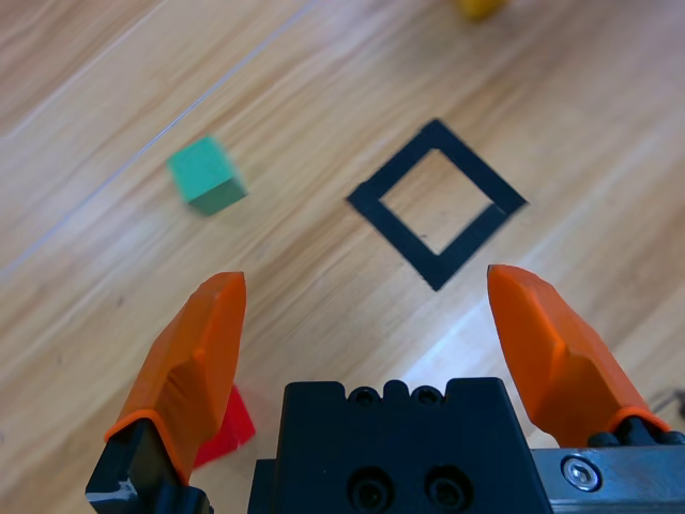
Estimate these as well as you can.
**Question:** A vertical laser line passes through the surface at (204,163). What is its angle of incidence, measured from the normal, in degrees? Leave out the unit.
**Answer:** 1

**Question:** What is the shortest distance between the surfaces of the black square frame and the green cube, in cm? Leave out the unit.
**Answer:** 7.9

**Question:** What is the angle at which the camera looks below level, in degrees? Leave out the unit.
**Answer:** 79

